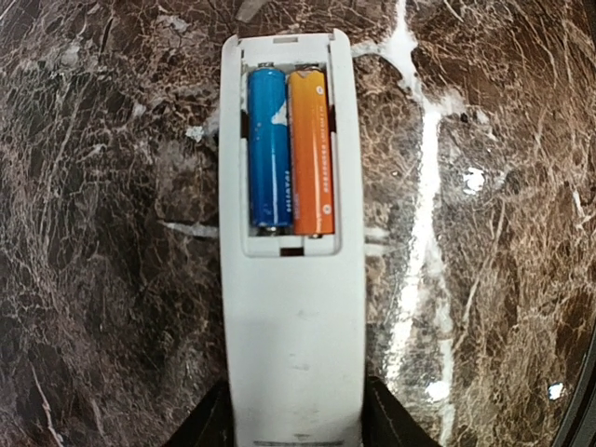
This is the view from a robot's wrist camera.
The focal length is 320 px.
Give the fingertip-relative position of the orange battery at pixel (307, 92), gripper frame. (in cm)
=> Move 0.2 cm to the right, 8.6 cm up and 2.0 cm forward.
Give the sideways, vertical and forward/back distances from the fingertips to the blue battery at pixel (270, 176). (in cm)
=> To get to the blue battery at pixel (270, 176): 0.7 cm to the left, 6.7 cm up and 1.1 cm forward.
